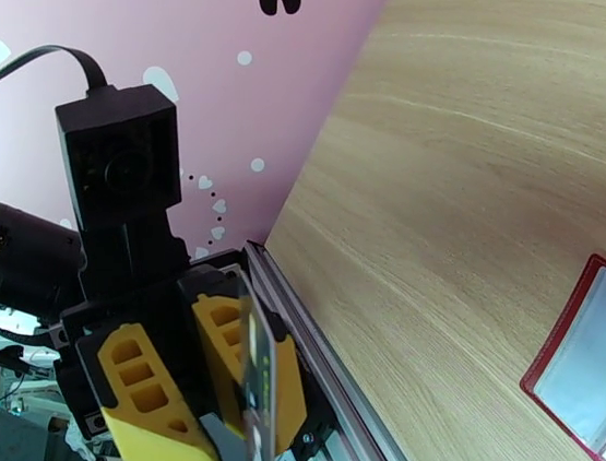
- Report the point-to-point distance between the surface at (601,236) and the surface at (391,15).
- Straight-line distance, the surface at (601,236) to the surface at (391,15): 47.1 cm.
- Does the surface at (559,214) appear deeper in the image than the surface at (296,199)? (yes/no)
- no
- Tell me the distance between the camera and the surface at (577,113).
- The picture puts the surface at (577,113) at a depth of 30.3 cm.
- Let me know the depth of the surface at (461,216).
- The surface at (461,216) lies at roughly 38.6 cm from the camera.
- Report the depth value at the surface at (61,116).
- From the lens, the surface at (61,116) is about 14.0 cm away.
